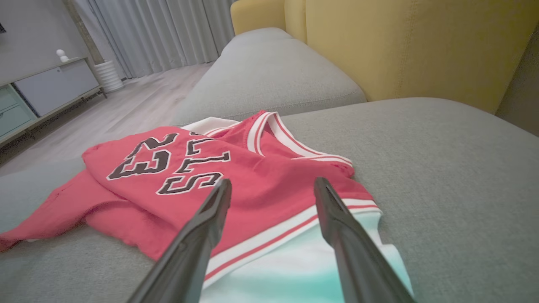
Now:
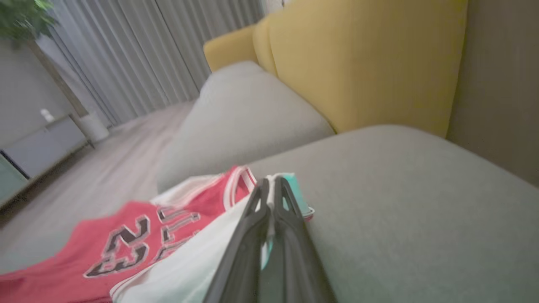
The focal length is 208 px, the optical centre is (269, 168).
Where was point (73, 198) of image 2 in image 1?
[81, 142]
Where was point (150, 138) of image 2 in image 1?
[163, 95]
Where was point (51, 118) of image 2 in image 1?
[66, 59]
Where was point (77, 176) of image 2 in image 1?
[87, 122]
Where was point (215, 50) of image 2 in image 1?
[243, 11]
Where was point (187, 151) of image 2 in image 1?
[205, 99]
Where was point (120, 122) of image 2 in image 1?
[135, 76]
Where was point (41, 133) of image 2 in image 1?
[55, 73]
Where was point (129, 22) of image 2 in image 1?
out of view
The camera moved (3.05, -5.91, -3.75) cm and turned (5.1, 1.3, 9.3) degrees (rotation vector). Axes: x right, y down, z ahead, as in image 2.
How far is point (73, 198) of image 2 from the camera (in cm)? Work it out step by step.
In image 1: (81, 142)
Lens distortion: too large to triangulate
Depth by eye: about 153.2 cm
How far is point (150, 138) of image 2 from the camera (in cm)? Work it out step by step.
In image 1: (163, 95)
Lens distortion: small
With the camera's turn undone = (163, 95) rotated by (-5.1, -1.3, -9.3) degrees = (151, 132)
Shift in y = 132 - 138 = -6 px, too small to triangulate
Depth by eye: about 221.7 cm
